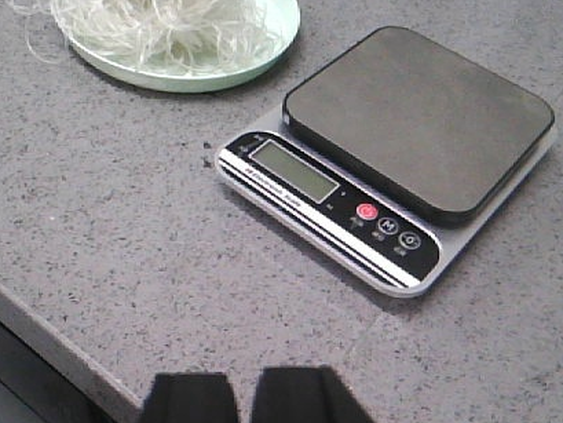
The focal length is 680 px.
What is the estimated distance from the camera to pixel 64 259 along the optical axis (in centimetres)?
36.2

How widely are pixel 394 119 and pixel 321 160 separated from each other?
55 mm

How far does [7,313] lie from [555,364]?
292mm

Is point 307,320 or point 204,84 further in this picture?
point 204,84

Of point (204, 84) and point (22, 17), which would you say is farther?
point (22, 17)

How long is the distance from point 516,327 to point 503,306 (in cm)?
1.4

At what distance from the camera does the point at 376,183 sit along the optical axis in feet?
1.318

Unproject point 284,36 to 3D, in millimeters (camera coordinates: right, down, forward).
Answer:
(2, -128, 504)

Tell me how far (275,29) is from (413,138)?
6.23 inches

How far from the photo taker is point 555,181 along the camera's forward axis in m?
0.471

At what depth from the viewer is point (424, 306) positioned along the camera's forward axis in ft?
1.252

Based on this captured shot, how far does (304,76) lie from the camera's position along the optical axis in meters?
0.507

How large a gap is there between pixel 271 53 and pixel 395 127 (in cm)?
11.6

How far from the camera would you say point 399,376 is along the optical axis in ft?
1.145

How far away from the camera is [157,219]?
39.1cm

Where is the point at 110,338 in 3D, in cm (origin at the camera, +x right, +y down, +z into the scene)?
(-8.6, 6.4, 33.5)

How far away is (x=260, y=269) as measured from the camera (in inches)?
14.96

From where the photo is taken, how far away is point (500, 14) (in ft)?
1.996

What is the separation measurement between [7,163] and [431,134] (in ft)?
0.848

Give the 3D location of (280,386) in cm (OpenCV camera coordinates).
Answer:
(0.0, 2.8, 10.8)

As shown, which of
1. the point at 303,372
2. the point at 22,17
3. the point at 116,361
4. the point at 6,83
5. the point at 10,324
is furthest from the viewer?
the point at 22,17

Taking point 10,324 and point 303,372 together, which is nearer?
point 303,372

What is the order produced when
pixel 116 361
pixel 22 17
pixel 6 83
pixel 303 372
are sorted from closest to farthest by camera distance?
pixel 303 372, pixel 116 361, pixel 6 83, pixel 22 17
